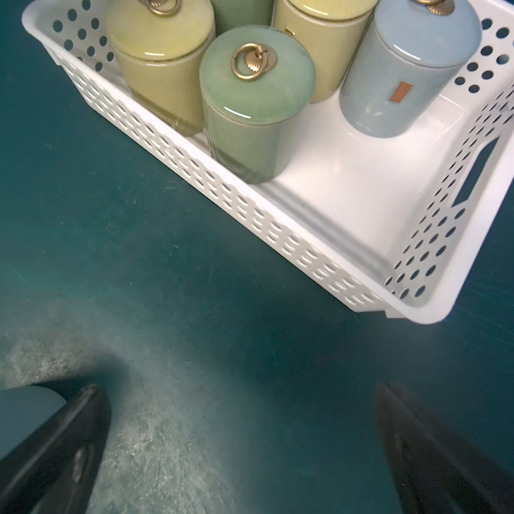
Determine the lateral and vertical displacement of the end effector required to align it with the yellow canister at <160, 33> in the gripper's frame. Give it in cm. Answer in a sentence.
The sideways and vertical offset from the gripper's axis to the yellow canister at <160, 33> is 5.5 centimeters left and 12.2 centimeters up.
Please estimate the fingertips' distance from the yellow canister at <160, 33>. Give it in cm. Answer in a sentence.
The separation between the fingertips and the yellow canister at <160, 33> measures 22.5 centimeters.
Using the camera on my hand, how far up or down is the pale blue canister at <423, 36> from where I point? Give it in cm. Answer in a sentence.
On the wrist cam picture, the pale blue canister at <423, 36> is away from where the fingers aim, vertically, by 12.2 centimeters up.
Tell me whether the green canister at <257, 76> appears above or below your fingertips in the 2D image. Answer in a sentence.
In the 2D image, the green canister at <257, 76> is above the fingertips.
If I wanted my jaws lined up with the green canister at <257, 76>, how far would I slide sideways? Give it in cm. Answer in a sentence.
The TCP must translate sideways to align with the green canister at <257, 76>, by 1.2 centimeters right.
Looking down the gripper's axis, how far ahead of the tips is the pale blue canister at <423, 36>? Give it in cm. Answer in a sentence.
Moving straight along its axis, the tool tip reaches the level of the pale blue canister at <423, 36> after 19.0 centimeters.
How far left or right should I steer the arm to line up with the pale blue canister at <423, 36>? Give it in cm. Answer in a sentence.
The left/right gap between the gripper fingers and the pale blue canister at <423, 36> measures 13.5 centimeters right.
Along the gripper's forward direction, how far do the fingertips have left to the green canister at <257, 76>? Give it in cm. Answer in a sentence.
The forward offset of the green canister at <257, 76> from the gripper's fingertips along the gripper's pointing direction is 15.3 centimeters.
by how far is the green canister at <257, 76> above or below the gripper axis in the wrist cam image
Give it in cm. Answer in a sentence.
The TCP, moving up or down in the tool frame to center on the green canister at <257, 76>, needs to go 9.6 centimeters up.
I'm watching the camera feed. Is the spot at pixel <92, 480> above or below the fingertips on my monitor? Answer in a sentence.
In the 2D image, the spot at pixel <92, 480> is below the fingertips.
